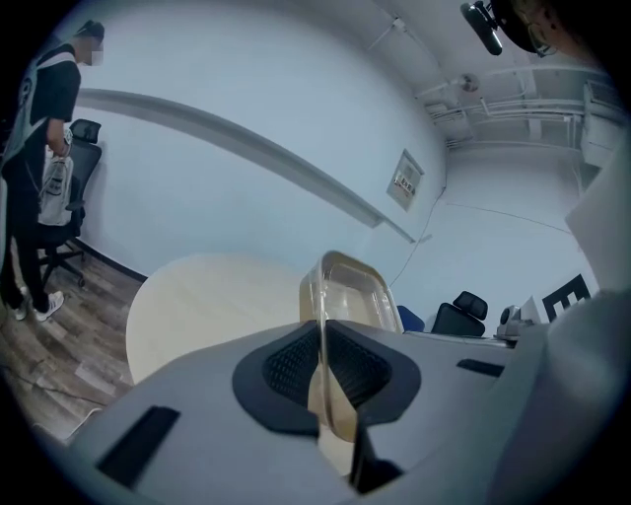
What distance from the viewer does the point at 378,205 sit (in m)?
1.328

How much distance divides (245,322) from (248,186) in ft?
3.182

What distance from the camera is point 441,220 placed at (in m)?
1.546

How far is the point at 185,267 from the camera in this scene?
0.442 metres

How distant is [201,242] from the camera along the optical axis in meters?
0.973

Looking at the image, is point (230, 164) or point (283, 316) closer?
point (283, 316)

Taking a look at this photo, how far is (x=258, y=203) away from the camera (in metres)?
1.070

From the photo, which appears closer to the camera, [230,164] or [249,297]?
[249,297]

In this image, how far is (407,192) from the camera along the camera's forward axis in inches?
56.27

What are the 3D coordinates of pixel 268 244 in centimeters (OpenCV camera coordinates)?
(-40.9, -4.8, 119.6)

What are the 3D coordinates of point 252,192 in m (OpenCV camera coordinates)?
(-0.490, -0.431, 1.027)

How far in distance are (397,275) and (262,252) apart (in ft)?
5.537

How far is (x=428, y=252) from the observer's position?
1.588 metres

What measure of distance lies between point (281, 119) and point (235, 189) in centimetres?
59.6

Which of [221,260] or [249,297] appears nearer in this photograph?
[249,297]

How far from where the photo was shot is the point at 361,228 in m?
1.517

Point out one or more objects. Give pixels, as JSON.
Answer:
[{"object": "container", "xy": [351, 296]}, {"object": "person", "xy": [38, 187]}]

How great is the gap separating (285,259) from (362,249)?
0.841 meters
